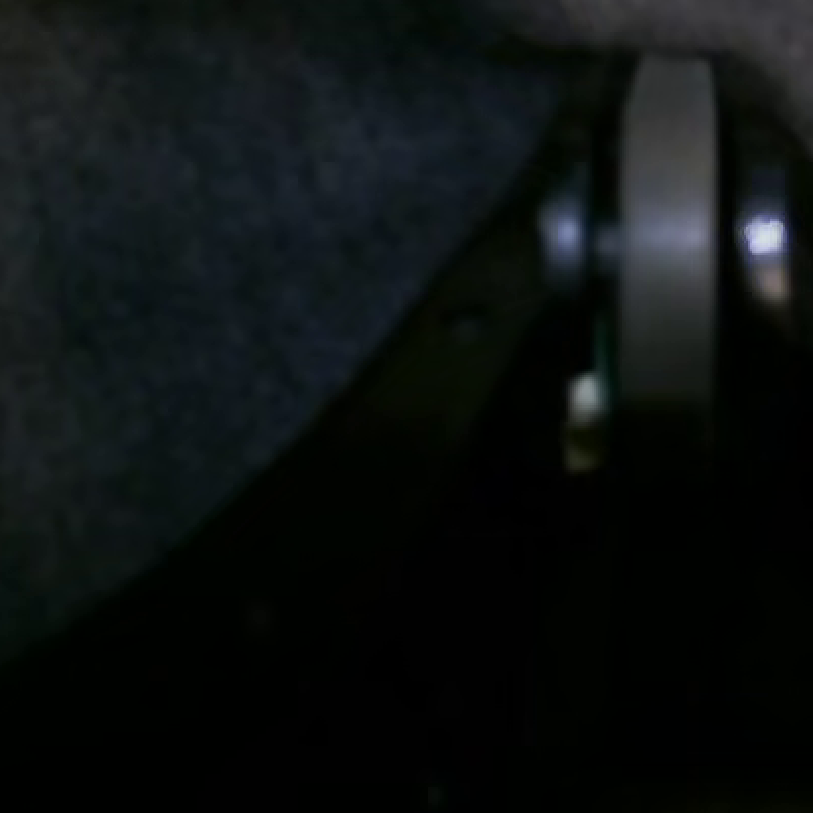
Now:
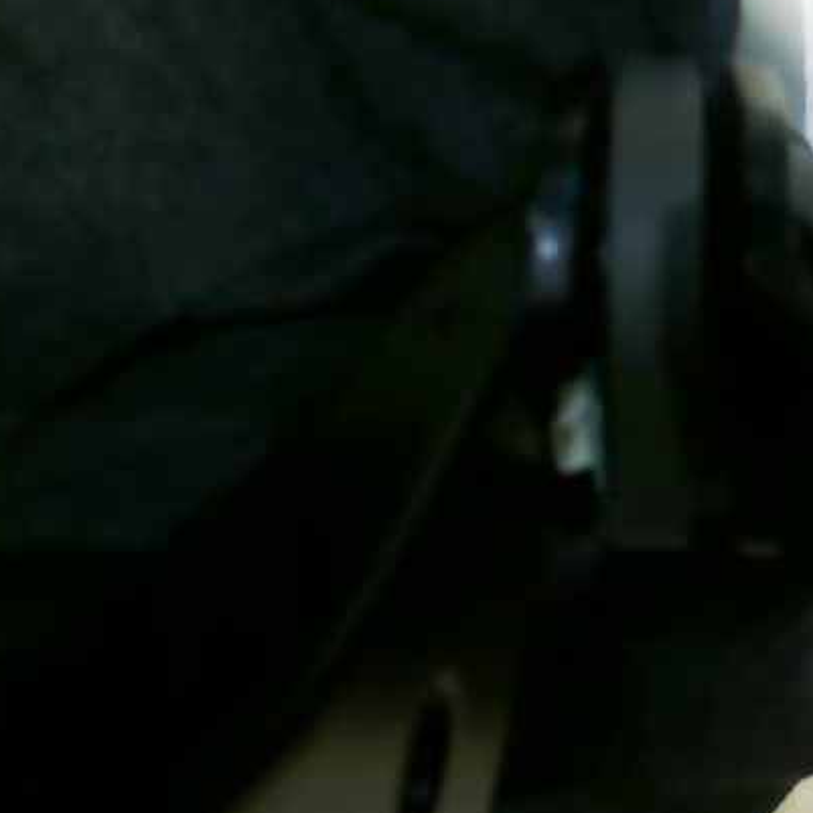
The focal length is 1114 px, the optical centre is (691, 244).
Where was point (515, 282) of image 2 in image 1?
on the gripper
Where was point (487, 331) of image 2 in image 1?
on the gripper
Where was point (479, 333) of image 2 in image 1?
on the gripper
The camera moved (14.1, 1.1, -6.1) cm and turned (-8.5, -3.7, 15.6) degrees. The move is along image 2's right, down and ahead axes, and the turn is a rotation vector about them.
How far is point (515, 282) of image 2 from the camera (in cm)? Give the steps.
In image 1: it moves with the camera, so can't triangulate
Estimated depth ≈ 9.1 cm
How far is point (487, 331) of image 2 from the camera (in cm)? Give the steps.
In image 1: it moves with the camera, so can't triangulate
Estimated depth ≈ 8.5 cm
